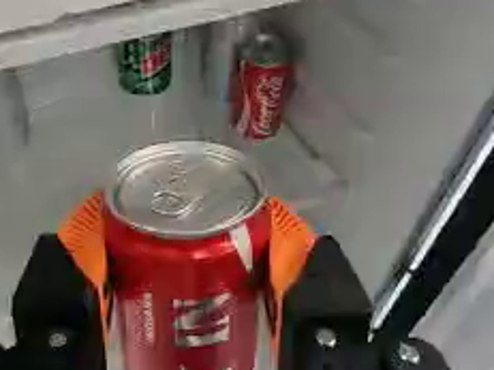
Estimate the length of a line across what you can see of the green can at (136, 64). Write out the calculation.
Actual size ≈ 6.4 cm
Edges: (116, 64), (172, 64)
Size in the image = 172 − 116 = 56 px
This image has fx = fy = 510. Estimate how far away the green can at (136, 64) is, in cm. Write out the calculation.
Distance = focal length × actual size ÷ size in the image = 510 × 6.4 ÷ 56 = 58.3 cm
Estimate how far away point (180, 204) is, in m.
0.17
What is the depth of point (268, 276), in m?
0.16
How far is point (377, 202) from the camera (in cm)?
48.5
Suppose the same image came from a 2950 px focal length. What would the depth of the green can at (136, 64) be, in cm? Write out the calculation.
Distance = focal length × actual size ÷ size in the image = 2950 × 6.4 ÷ 56 = 337.1 cm
